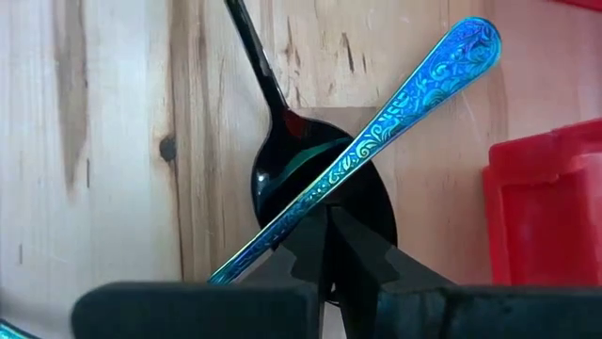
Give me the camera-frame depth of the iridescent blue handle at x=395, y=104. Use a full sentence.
Measured from the camera, the iridescent blue handle at x=395, y=104 is 4.1 in away.
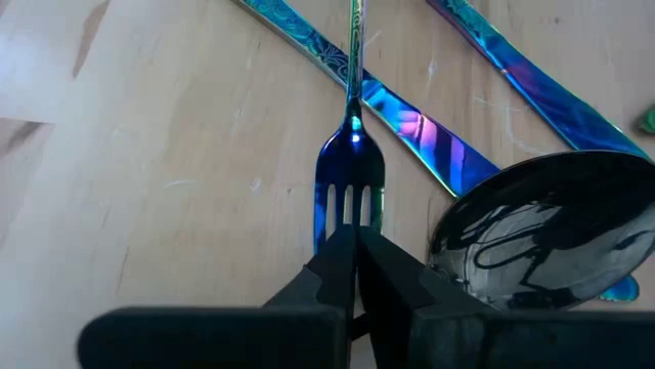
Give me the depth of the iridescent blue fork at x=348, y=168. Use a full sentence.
Measured from the camera, the iridescent blue fork at x=348, y=168 is 4.7 in away.
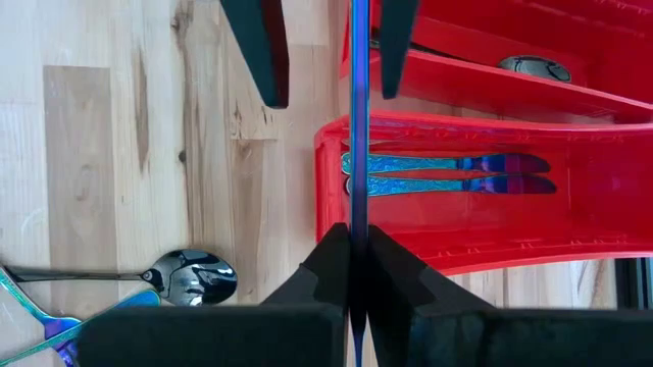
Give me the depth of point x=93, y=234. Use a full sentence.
Measured from the camera, point x=93, y=234 is 9.8 in away.
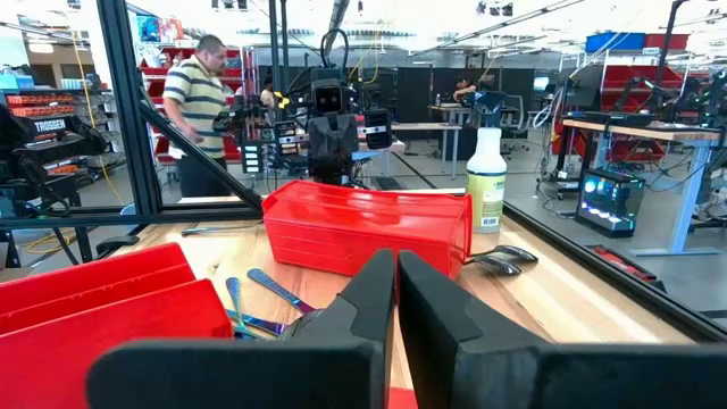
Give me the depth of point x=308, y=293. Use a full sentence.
Measured from the camera, point x=308, y=293 is 18.7 in away.
